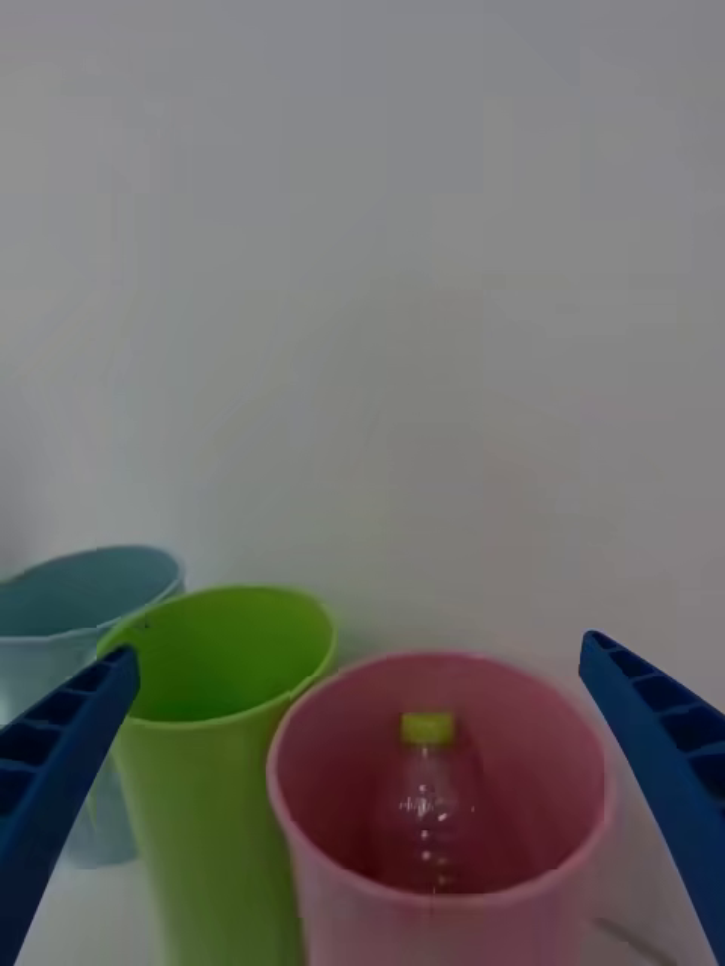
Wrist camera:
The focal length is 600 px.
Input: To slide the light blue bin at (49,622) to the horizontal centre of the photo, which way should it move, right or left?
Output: right
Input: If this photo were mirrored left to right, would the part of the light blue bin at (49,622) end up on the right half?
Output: yes
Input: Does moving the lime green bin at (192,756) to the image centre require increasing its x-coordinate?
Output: yes
